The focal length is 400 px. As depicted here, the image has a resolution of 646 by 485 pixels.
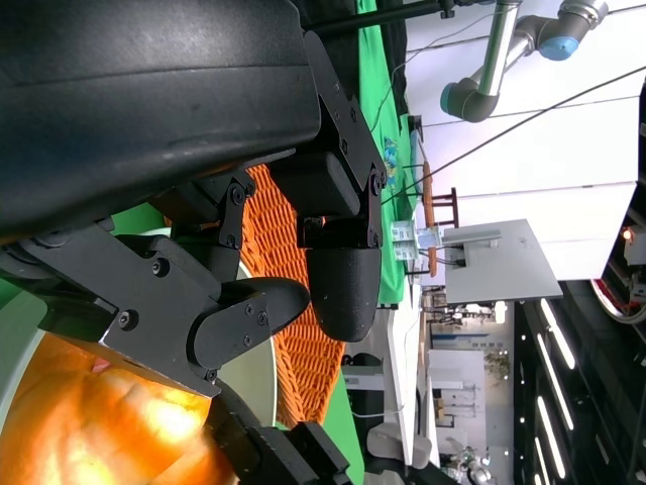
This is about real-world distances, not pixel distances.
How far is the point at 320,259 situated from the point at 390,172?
87.9 centimetres

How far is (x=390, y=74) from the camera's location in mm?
1029

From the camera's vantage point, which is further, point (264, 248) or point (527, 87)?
point (527, 87)

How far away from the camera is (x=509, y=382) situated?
208.58 inches

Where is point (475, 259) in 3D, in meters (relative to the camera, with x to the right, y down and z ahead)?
(0.539, 0.058, 1.451)

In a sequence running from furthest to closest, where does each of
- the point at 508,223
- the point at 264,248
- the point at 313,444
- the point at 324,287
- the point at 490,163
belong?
1. the point at 490,163
2. the point at 508,223
3. the point at 264,248
4. the point at 313,444
5. the point at 324,287

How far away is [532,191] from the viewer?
1.940 meters

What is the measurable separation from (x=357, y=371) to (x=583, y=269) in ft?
5.126

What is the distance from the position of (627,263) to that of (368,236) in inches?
205.59

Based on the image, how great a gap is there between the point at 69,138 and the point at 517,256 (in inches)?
60.52

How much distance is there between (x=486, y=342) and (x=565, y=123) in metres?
4.099

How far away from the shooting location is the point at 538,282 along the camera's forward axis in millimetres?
1263

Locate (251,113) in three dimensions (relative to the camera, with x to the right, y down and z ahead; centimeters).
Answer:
(-1.5, -2.5, 7.5)

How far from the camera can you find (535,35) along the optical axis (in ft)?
4.668

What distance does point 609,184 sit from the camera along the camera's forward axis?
1.839 meters

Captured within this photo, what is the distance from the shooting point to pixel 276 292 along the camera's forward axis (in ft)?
0.392

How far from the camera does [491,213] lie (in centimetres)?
204.3

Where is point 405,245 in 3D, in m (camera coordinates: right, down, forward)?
(0.193, 0.004, 1.010)

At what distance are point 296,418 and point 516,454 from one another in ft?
20.982

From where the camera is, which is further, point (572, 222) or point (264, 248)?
point (572, 222)

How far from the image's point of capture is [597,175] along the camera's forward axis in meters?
1.830

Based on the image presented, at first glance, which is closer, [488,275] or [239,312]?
[239,312]

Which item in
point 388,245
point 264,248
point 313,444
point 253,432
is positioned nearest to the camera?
point 253,432
